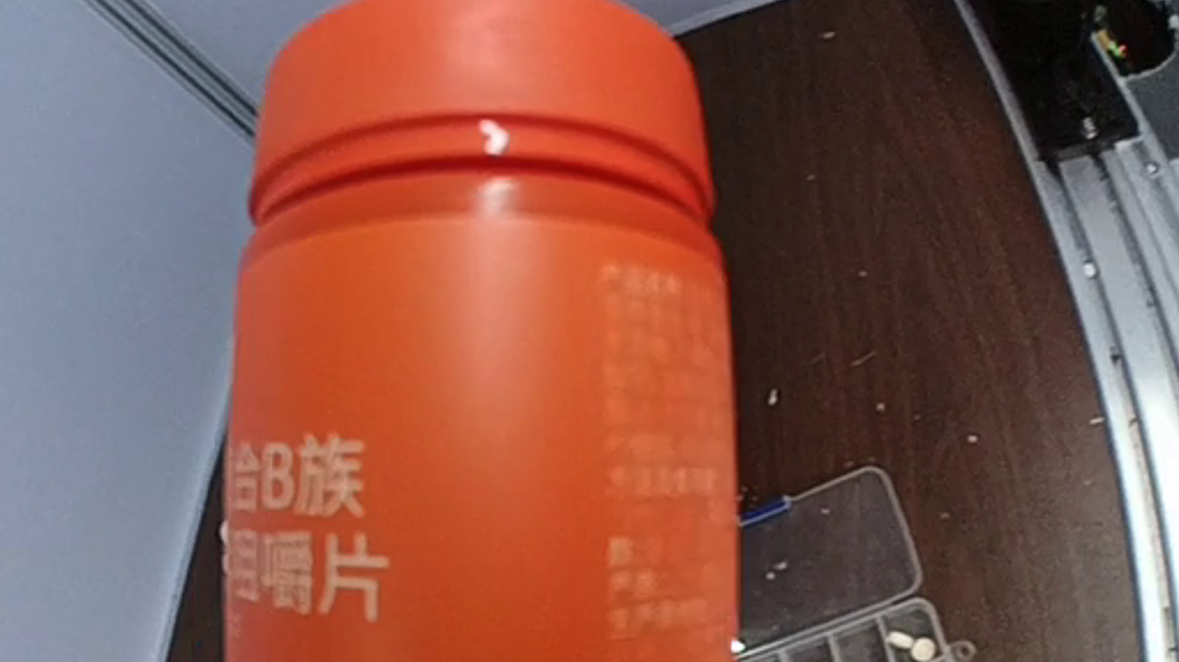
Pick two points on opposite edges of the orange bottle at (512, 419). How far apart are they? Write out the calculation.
Physical size ≈ 4.5 cm
Opposite edges: (231, 419), (732, 419)
Size in pixels = 732 − 231 = 501 px
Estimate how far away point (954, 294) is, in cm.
38.1
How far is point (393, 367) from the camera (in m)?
0.06
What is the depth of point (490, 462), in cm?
5.5
